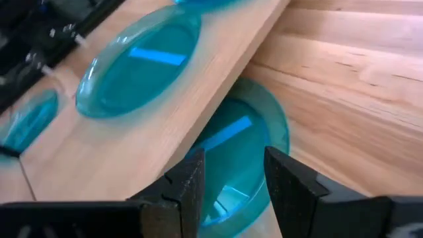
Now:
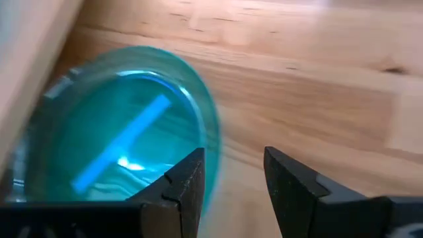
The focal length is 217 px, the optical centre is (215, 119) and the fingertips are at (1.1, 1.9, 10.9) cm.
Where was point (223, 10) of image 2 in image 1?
[408, 68]
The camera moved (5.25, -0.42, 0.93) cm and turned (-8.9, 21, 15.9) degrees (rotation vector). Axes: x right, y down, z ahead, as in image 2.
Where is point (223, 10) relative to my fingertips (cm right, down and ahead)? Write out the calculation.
Match in image 1: (408, 68)
Lens distortion: small
Without the rotation = (408, 68) rotated by (8.9, -21, -15.9) degrees = (283, 11)
Disparity in x = 283 - 223 = 60 px
Pixels from centre = 283 - 215 = 68 px
Depth = (focal length × move right - pixels from centre × move ahead) / disparity = (217 × 5.25 - 68 × 0.93) / 60 = (1139.25 - 63.24) / 60 = 1076.01 / 60 = 17.9 cm
Right of the camera = (x - centre x) × depth / focal length = (223 - 215) × 17.9 / 217 = 0.7 cm
Down from the camera = (y - centre y) × depth / focal length = (10 - 119) × 17.9 / 217 = -9.0 cm
From the fingertips = (right, down, depth) - fingertips = (0.7, -9.0, 17.9) - (1.1, 1.9, 10.9) = (-0.4, -10.9, 7.0) cm
Between the fingers? no
